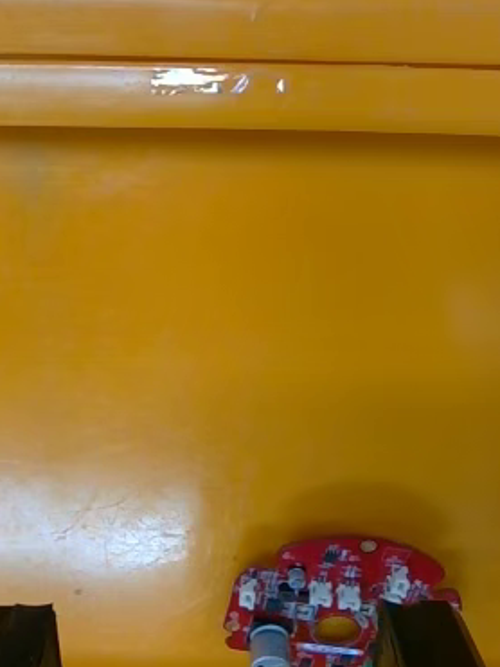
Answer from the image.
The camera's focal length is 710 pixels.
[request] what's the real distance the surface at <265, 617> to the surface at <90, 574>
(Unit: cm)
[reply] 7.3 centimetres
[request] Tell me the distance from the camera to the surface at <2, 311>. (Unit: cm)
[reply] 24.7 centimetres
[request] Tell me which of the surface at <220, 171> and the surface at <344, 606> is more distant from the lens.
[reply] the surface at <344, 606>
[request] Determine the distance from the surface at <171, 664> to the surface at <344, 606>. (Unit: cm)
[reply] 8.5 centimetres
